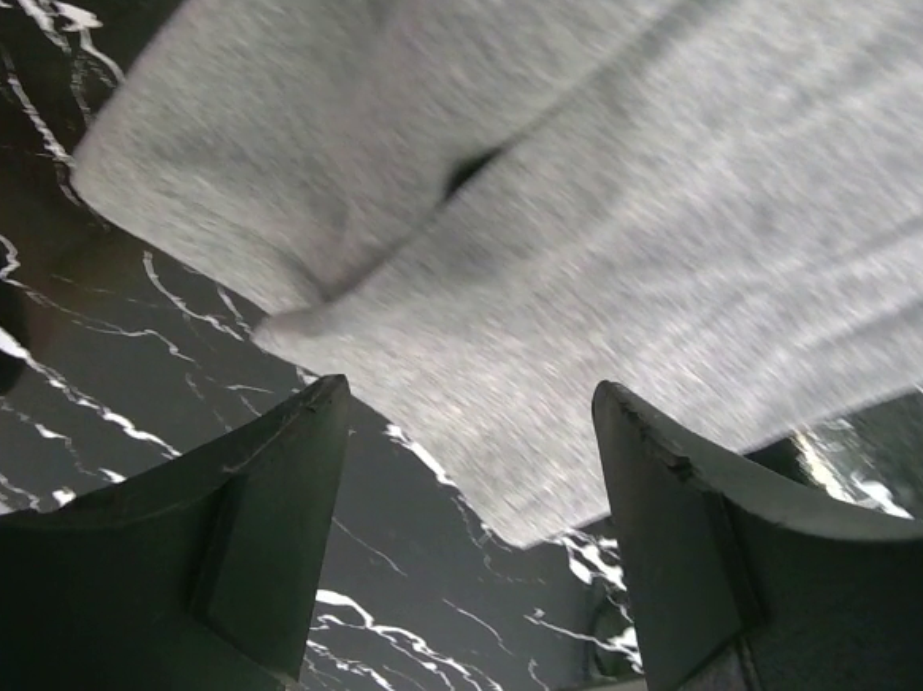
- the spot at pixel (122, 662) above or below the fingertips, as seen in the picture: Below
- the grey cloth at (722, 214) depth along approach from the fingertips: 1.6 in
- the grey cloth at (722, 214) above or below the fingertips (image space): Above
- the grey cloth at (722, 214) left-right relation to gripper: Right
